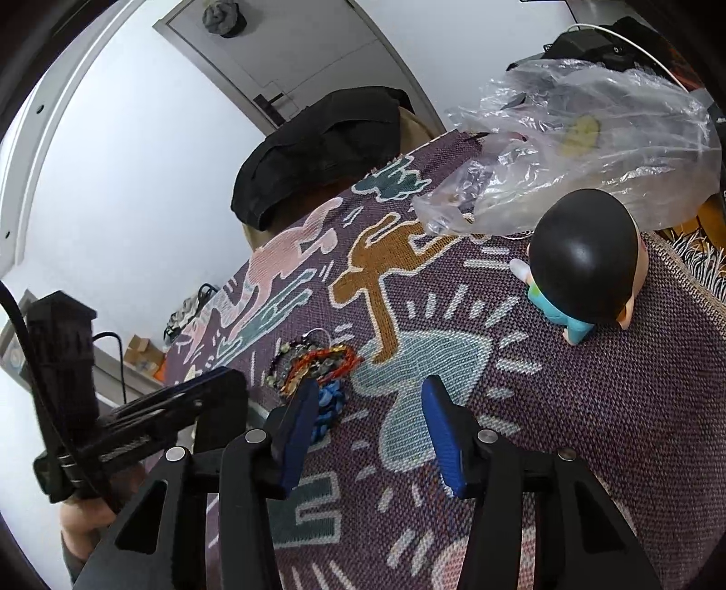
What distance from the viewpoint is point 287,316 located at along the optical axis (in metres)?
0.34

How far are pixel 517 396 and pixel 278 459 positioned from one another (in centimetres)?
13.5

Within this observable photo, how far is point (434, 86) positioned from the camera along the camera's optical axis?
1067mm

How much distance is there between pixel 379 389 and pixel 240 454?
144 mm

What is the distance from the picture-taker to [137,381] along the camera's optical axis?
6.724 feet

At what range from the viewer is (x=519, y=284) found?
0.18 meters

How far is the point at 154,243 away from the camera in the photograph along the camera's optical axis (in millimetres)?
1484

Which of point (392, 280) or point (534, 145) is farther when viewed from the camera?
point (392, 280)

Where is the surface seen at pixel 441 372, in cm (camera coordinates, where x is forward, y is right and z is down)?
(18.2, 5.0, 4.1)

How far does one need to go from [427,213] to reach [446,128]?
1.59m

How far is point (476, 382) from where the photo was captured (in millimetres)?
163

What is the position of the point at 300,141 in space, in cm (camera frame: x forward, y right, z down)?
(55.0, -15.7, -39.6)

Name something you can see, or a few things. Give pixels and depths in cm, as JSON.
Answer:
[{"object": "bench", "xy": [567, 409], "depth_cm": 11.9}]

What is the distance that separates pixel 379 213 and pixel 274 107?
137.8 cm

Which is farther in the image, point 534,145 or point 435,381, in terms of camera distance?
point 534,145

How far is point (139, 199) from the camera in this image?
124.8 centimetres

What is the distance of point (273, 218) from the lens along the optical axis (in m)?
0.61

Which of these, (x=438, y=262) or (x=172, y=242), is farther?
(x=172, y=242)
